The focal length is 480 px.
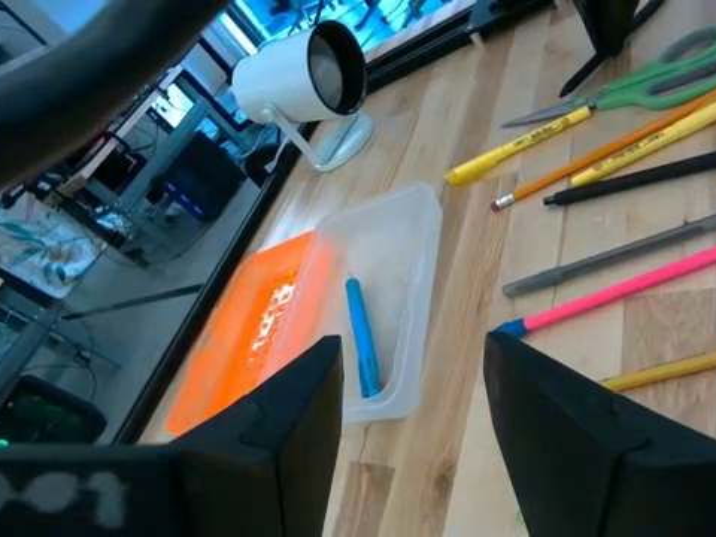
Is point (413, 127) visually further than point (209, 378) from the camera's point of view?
Yes

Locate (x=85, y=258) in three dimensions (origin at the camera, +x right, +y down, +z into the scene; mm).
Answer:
(-2077, -73, 3743)

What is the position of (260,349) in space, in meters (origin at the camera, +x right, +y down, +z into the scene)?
(-0.098, 0.082, 0.490)

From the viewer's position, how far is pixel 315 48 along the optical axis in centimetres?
59.1

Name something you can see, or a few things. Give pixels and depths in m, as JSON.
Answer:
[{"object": "blue pen", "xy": [360, 336], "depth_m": 0.383}]

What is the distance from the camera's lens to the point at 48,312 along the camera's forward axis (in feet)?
9.501

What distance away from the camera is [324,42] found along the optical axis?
1.961ft

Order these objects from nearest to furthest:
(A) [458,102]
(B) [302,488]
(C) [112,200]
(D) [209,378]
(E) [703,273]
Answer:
(B) [302,488] < (E) [703,273] < (D) [209,378] < (A) [458,102] < (C) [112,200]

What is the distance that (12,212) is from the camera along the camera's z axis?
3.459 m

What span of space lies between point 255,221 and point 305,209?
0.346 feet

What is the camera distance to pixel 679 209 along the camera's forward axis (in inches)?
11.50

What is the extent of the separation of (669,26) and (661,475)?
0.493m

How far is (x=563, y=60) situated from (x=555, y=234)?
24.1cm

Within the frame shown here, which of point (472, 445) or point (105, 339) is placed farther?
point (105, 339)

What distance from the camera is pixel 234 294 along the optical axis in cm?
55.7

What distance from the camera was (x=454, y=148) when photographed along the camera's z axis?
50.8cm

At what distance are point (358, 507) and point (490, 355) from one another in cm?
24.5

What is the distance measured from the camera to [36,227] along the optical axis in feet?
11.611
